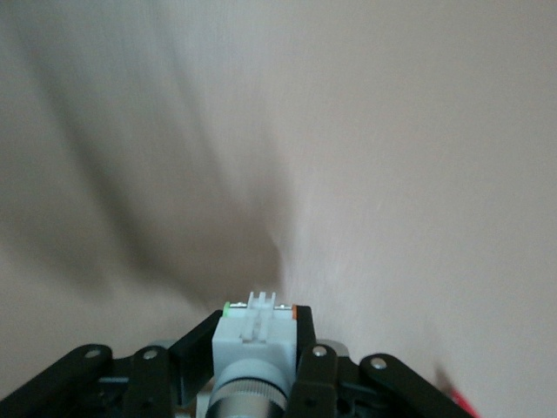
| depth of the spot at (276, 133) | 16.3 cm. |
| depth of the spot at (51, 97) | 14.2 cm. |
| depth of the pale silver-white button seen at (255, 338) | 11.9 cm. |
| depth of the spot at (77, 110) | 14.5 cm. |
